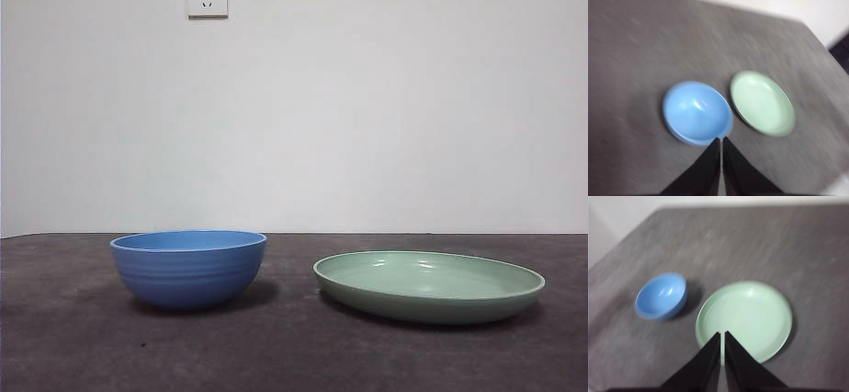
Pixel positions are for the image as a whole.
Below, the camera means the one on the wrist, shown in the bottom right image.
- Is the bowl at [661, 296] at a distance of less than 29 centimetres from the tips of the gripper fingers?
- no
